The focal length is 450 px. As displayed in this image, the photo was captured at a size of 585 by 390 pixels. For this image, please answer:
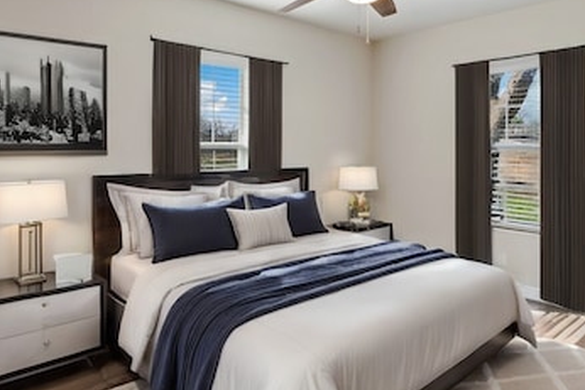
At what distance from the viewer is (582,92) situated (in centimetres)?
381

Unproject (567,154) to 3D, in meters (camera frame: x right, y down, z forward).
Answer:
(2.39, -0.38, 3.96)

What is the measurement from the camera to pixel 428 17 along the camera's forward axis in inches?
173

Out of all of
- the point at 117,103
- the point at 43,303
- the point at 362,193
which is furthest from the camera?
the point at 362,193

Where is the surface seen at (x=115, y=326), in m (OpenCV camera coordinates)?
(-1.20, 0.87, 3.12)

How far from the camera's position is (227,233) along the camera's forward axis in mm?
3286

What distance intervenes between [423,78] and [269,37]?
1.79 metres

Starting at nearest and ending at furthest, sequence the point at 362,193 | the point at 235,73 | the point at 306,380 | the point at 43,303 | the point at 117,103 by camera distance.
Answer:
the point at 306,380 → the point at 43,303 → the point at 117,103 → the point at 235,73 → the point at 362,193

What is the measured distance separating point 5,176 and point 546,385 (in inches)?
141

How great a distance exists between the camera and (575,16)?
379cm

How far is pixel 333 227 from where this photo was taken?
16.4ft

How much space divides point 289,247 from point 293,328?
1.35m

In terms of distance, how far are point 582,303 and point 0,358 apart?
432cm

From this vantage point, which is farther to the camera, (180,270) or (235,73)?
(235,73)

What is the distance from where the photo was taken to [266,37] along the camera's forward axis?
4.30 meters

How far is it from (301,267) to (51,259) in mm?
1738

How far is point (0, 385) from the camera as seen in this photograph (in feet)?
8.85

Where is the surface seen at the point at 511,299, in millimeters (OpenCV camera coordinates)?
(1408, 655, 3026)

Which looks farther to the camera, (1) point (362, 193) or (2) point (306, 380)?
(1) point (362, 193)

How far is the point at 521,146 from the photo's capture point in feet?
14.4

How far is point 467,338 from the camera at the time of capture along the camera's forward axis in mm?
2599

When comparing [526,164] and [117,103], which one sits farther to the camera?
[526,164]

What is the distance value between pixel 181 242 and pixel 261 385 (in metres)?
1.47
